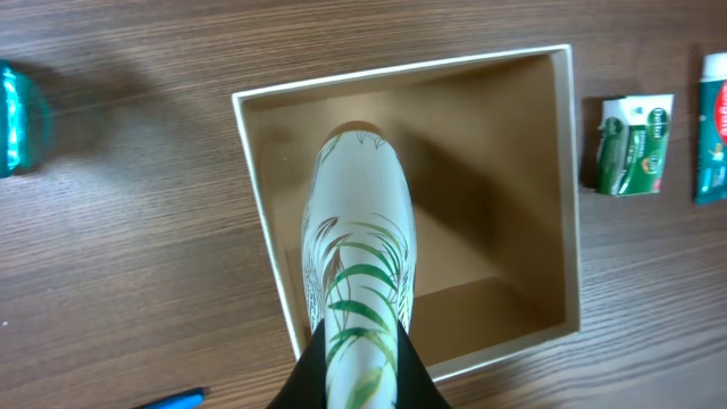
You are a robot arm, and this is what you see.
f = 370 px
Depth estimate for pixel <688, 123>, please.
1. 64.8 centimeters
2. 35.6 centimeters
2
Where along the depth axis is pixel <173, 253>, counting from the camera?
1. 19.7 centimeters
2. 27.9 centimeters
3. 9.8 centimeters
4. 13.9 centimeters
2
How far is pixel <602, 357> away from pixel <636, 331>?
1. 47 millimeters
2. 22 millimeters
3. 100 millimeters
1
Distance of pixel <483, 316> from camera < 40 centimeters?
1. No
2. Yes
2
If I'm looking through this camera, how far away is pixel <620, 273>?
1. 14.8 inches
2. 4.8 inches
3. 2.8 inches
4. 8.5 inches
1
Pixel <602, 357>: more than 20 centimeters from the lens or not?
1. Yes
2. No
1
